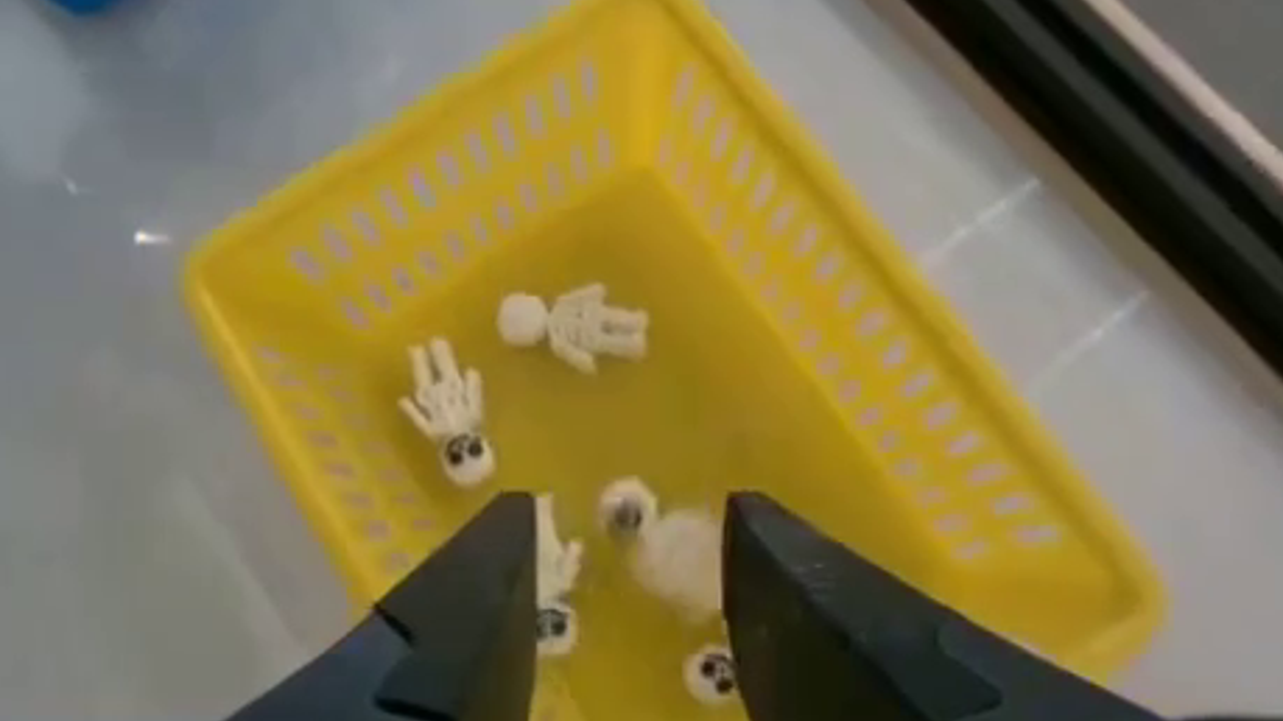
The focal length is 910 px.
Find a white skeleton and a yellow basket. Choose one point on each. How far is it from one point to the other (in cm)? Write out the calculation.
White skeleton: at (591, 328), depth: about 20.8 cm
Yellow basket: at (610, 163), depth: about 21.4 cm
Gap in the image plane: about 4.0 cm
Depth gap = 21.4 - 20.8 = 0.6 cm
Straight-line distance = sqrt(gap in the image plane^2 + depth gap^2) = sqrt(4.0^2 + 0.6^2) = 4.0 cm
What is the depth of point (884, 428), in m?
0.193
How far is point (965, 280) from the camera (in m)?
0.220
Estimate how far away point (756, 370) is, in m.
0.211
